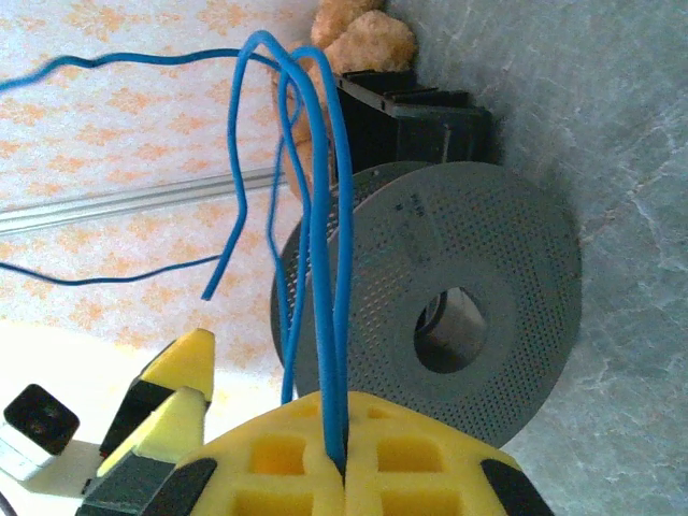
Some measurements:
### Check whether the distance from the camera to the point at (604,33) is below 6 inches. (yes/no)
No.

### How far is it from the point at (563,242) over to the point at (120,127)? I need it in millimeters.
~594 millimeters.

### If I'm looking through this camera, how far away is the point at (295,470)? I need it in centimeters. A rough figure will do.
~7 centimeters.

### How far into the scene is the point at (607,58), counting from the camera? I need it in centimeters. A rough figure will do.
~23 centimeters.

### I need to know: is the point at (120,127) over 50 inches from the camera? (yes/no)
No.

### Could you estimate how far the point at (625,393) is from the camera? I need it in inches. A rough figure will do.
~11 inches.

